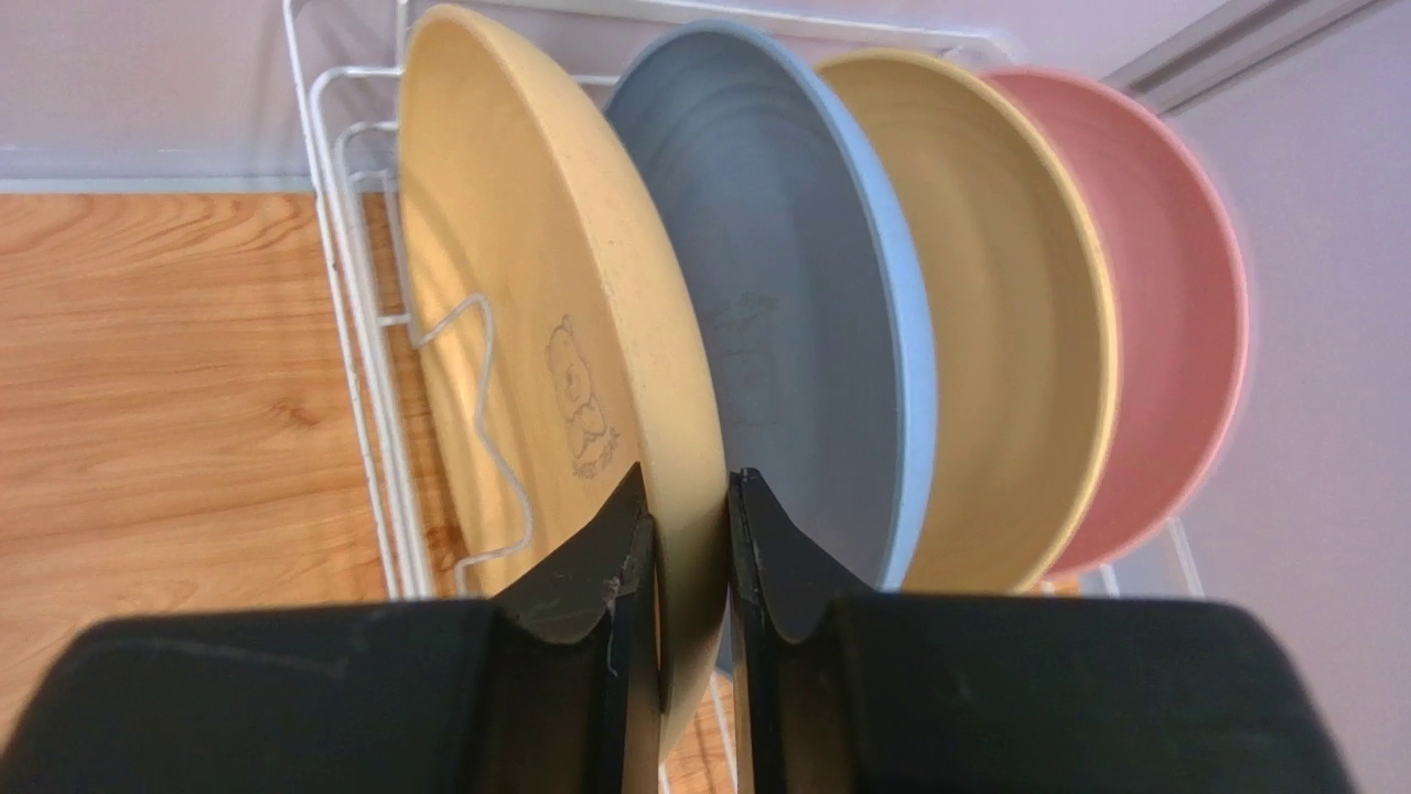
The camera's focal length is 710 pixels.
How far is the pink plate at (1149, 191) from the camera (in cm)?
23.2
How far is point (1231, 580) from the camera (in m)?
0.395
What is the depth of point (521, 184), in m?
0.184
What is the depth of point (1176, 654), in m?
0.032
